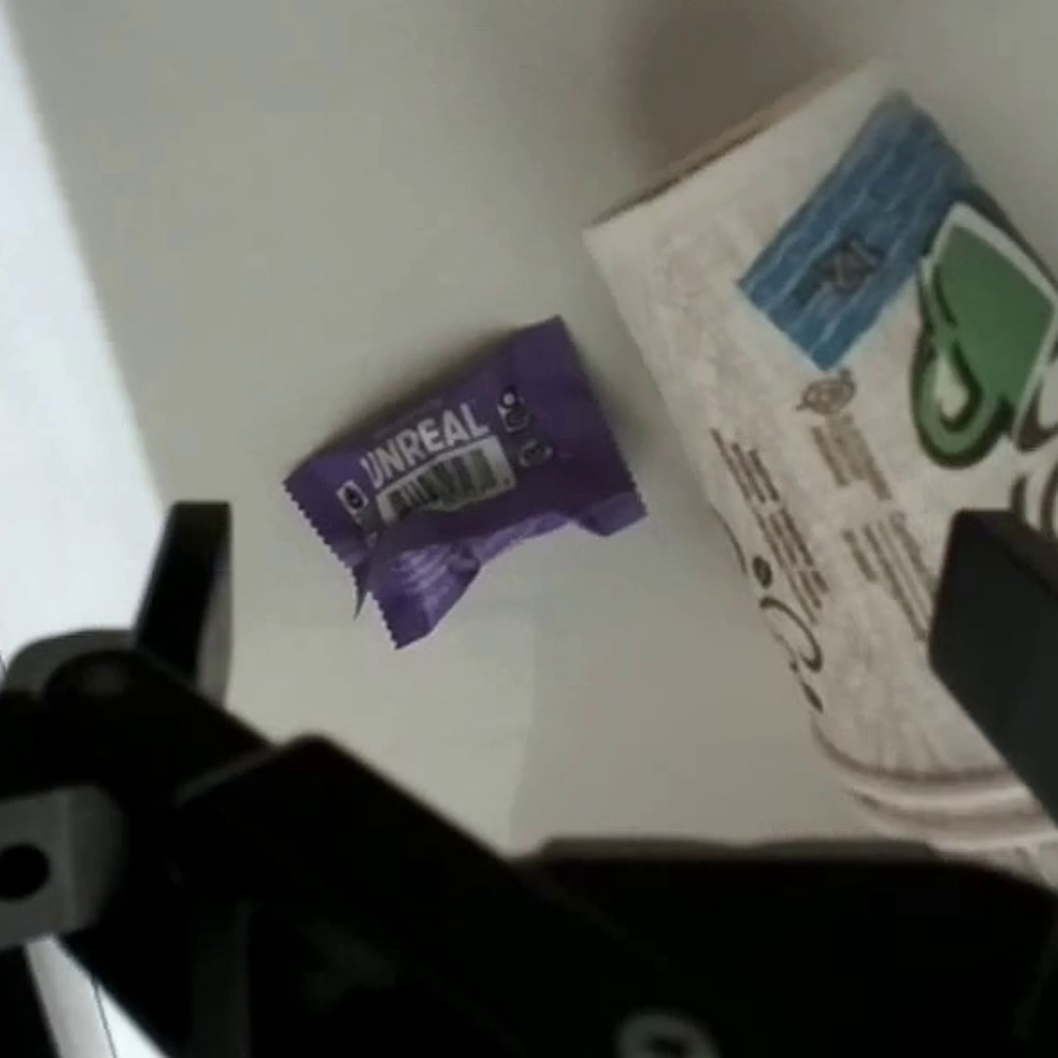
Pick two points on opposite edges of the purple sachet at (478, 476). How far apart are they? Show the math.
Real size ≈ 6.9 cm
Edges: (336, 554), (606, 407)
Size in the image = √((606 - 336)² + (554 - 407)²) = 307 px
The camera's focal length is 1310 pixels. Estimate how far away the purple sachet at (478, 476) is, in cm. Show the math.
Distance = focal length × real size / size in the image = 1310 × 6.9 / 307 = 29.4 cm
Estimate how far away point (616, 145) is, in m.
0.270
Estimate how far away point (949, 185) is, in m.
0.213
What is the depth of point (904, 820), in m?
0.224
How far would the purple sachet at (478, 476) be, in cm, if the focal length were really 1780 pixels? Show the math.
Distance = focal length × real size / size in the image = 1780 × 6.9 / 307 = 40.0 cm
